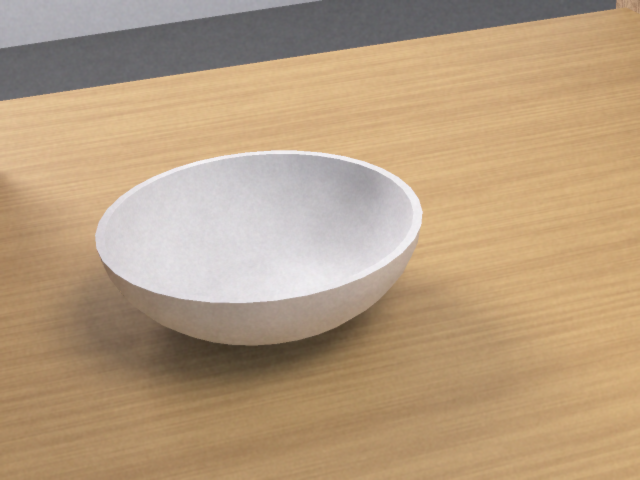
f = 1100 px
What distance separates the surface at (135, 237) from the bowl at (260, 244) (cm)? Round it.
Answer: 5 centimetres.
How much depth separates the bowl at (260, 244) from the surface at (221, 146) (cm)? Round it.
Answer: 10 centimetres.
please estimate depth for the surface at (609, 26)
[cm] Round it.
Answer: 64 centimetres.
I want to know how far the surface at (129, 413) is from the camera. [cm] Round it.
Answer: 34 centimetres.
